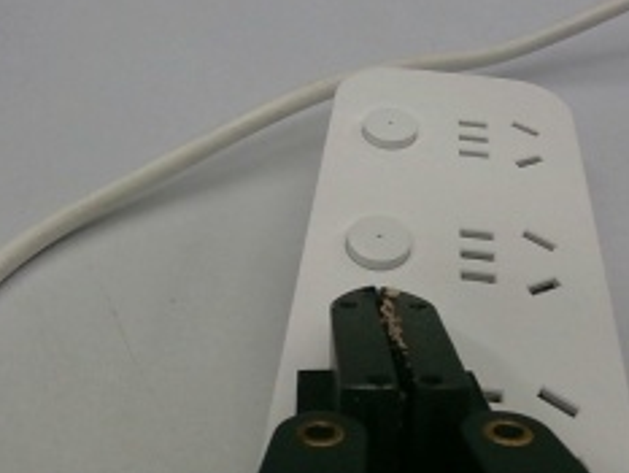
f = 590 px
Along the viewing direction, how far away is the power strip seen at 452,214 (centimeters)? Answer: ~13.6 centimeters
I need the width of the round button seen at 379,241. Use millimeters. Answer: ~14 millimeters
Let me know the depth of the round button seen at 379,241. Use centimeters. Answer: ~12.8 centimeters
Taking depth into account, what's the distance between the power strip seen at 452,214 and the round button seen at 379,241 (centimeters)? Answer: ~2.1 centimeters
